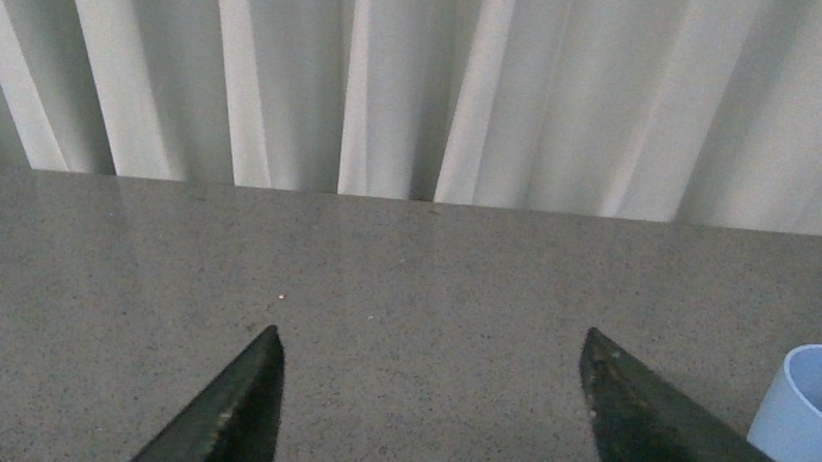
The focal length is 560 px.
In the gripper frame, the vertical correction needed to align with the cup is one hundred ninety-one millimetres down.
The horizontal offset in the image from the tool tip to the cup is two hundred thirty millimetres to the right.
The axial distance from the jaws to the cup is one hundred forty-one millimetres.
